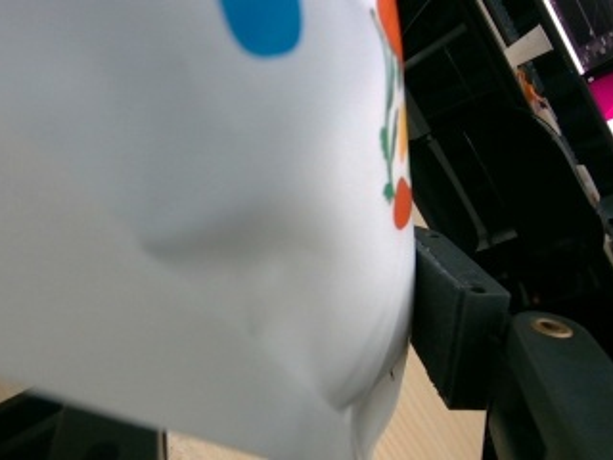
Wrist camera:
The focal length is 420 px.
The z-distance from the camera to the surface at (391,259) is 7.7 cm.
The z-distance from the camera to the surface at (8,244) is 3.9 cm.
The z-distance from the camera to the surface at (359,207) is 6.7 cm.
